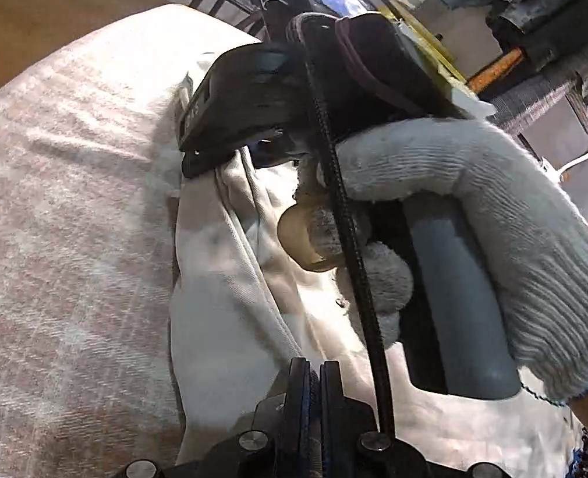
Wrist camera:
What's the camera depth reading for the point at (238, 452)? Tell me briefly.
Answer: 0.078 metres.
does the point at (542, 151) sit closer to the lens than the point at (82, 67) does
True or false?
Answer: false
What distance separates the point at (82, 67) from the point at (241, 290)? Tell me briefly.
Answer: Best guess: 0.267 metres.
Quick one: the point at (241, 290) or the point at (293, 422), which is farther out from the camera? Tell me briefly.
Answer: My answer is the point at (241, 290).
